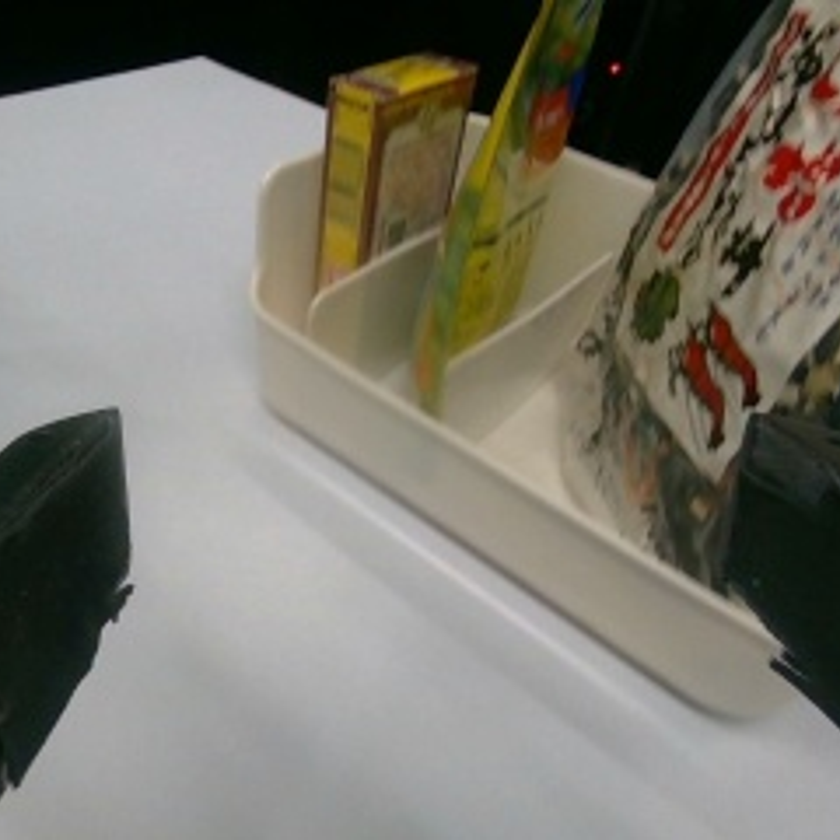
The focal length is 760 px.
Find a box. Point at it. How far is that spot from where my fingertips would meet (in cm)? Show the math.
Where the fingertips would meet: at (408, 463), depth ~ 11.2 cm
Box: at (397, 103), depth ~ 24.9 cm
Forward = object depth - fingertip depth = 24.9 - 11.2 = 13.7 cm
Right of the fingertips ~ 0.7 cm
Down from the fingertips ~ -11.0 cm
Distance = sqrt(forward**2 + right**2 + down**2) = sqrt(13.7**2 + 0.7**2 + (-11.0)**2) = 17.6 cm
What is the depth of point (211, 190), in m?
0.451
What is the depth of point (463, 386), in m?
0.262
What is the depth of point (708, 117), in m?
0.261
